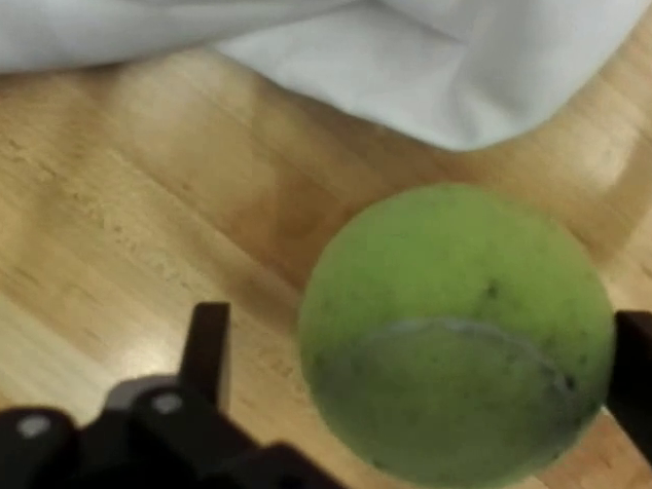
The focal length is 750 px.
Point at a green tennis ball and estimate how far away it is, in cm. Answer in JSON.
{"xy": [456, 313], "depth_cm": 12.6}
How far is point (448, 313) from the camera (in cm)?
12.6
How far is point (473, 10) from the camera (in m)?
0.15
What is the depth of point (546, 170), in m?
0.18
